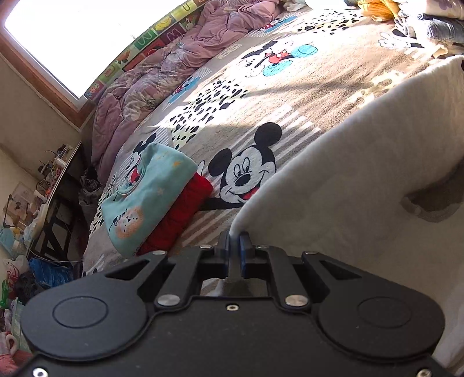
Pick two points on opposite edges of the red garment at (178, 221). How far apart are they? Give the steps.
Physical span ≈ 4.4 cm
Endpoints: (166, 213), (186, 227)
Apparent span = √((186 - 166)² + (227 - 213)²) = 24 px
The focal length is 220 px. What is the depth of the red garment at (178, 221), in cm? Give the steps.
Distance from the camera = focal length · physical span / apparent span = 220 · 4.4 / 24 = 40.3 cm
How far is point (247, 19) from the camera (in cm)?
100.8
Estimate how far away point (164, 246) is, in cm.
36.5
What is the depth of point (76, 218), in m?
1.670
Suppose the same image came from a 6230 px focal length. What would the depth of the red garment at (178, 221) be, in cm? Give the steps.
Distance from the camera = focal length · physical span / apparent span = 6230 · 4.4 / 24 = 1142.2 cm
